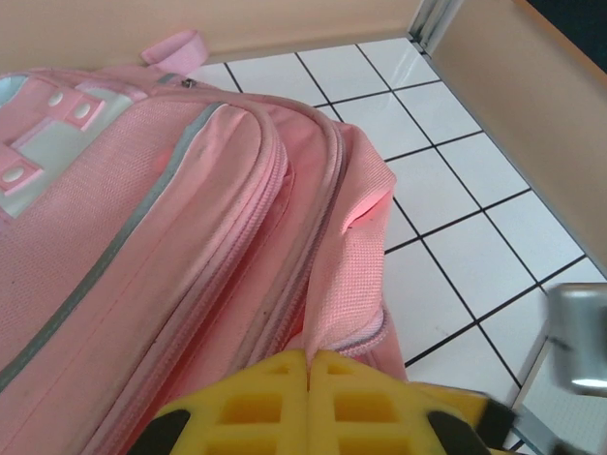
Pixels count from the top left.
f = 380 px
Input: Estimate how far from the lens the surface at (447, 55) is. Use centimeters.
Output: 62.7 centimeters.
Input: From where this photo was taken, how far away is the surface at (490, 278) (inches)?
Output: 15.9 inches.
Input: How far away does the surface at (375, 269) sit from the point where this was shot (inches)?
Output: 4.2 inches.
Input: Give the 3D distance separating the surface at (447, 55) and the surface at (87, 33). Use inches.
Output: 20.6 inches.
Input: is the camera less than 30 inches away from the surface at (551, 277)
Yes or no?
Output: Yes.
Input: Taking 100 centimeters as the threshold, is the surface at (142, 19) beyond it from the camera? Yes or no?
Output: No.
